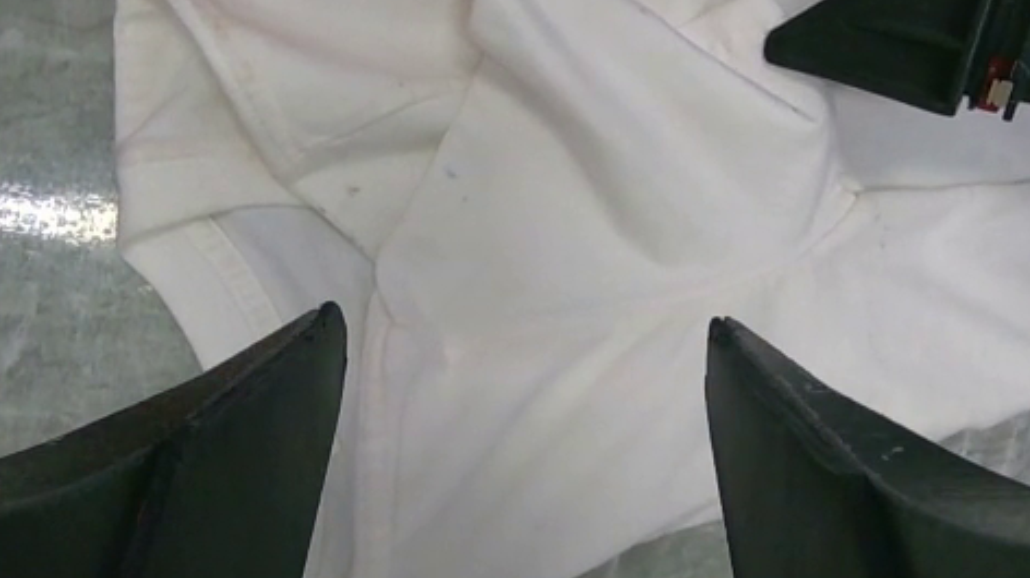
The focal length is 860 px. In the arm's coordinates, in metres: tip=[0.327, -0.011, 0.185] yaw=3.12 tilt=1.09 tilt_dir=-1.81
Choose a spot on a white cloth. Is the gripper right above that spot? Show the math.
White cloth: pixel (533, 155)
Where the gripper would land: (367, 352)
Error right in the image ≈ 0.060 m
Error up in the image ≈ 0.076 m
Image right, in the arm's axes = (cos(yaw), sin(yaw)) = (cos(3.12), sin(3.12)) = (-1.000, 0.022)
Image up, in the arm's axes = (-sin(yaw), cos(yaw)) = (-0.022, -1.000)
Move = error right * image right + error up * image up = 0.060 * (-1.000, 0.022) + 0.076 * (-0.022, -1.000) = (-0.062, -0.075) m
Target = tip + move = (0.327, -0.011) + (-0.062, -0.075) = (0.265, -0.086) m
Distance to move = sqrt((-0.062)^2 + (-0.075)^2) = 0.097 m
Lined up (within 0.02 m)? 0.097 >= 0.02, so no
